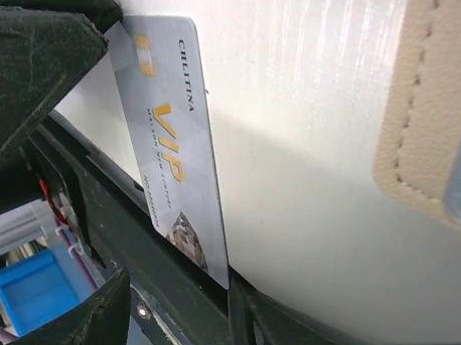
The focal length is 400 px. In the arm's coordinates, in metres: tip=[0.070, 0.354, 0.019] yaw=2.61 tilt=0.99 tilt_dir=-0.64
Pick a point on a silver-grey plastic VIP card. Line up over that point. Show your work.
Silver-grey plastic VIP card: at (155, 57)
Spot straight below the gripper: (201, 270)
Error right in the picture ≈ -0.020 m
Error up in the picture ≈ 0.075 m
Picture right, in the arm's axes = (cos(yaw), sin(yaw)) = (cos(2.61), sin(2.61)) = (-0.862, 0.507)
Picture up, in the arm's axes = (-sin(yaw), cos(yaw)) = (-0.507, -0.862)
Move = error right × picture right + error up × picture up = -0.020 × (-0.862, 0.507) + 0.075 × (-0.507, -0.862) = (-0.021, -0.075) m
New position = tip + move = (0.070, 0.354) + (-0.021, -0.075) = (0.049, 0.279) m
Length of the move = √((-0.021)² + (-0.075)²) = 0.078 m
Already lined up (within 0.02 m)? 0.078 ≥ 0.02, so no
